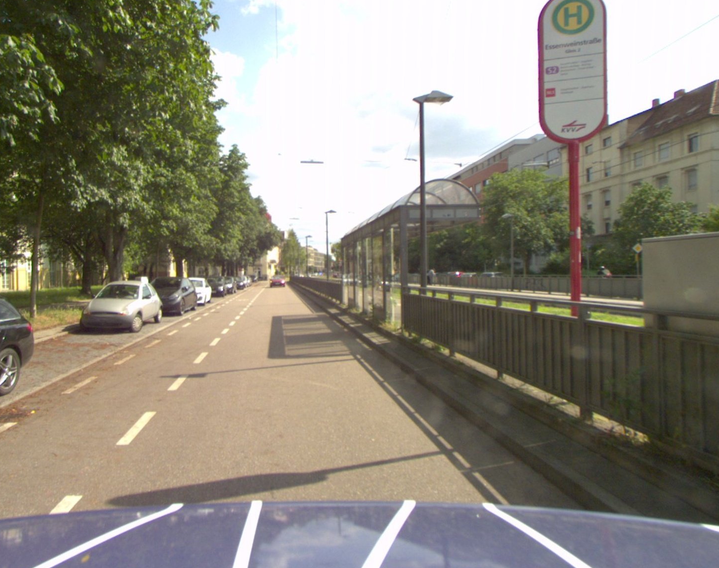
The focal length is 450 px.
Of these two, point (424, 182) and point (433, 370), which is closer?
point (433, 370)

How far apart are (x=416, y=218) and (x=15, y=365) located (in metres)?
7.48

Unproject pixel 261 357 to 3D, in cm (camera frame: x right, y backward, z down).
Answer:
(-207, -893, 149)

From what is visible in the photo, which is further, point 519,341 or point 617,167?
point 617,167

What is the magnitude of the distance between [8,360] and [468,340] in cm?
631

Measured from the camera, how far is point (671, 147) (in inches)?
2108

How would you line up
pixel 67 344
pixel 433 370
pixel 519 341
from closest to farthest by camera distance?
pixel 519 341 → pixel 433 370 → pixel 67 344

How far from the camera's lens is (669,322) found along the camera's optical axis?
11.2 feet

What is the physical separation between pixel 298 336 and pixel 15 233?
19629 mm

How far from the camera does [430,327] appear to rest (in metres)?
7.81

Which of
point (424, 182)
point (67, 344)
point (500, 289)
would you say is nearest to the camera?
point (424, 182)

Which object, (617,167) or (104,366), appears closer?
(104,366)

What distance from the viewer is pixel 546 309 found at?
19284 mm

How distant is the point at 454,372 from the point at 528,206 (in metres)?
46.8

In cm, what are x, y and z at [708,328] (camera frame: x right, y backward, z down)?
(194, -317, 26)

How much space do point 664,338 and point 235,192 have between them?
3474 cm

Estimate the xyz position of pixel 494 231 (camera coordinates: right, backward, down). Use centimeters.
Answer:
(1362, -5379, -575)

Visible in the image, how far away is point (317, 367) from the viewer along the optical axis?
26.5 feet

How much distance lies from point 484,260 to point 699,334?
206ft

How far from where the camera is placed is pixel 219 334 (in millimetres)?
12349

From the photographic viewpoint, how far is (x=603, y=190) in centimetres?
6209

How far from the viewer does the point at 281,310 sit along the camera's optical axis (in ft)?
64.6

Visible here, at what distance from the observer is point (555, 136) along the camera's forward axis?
14.8ft
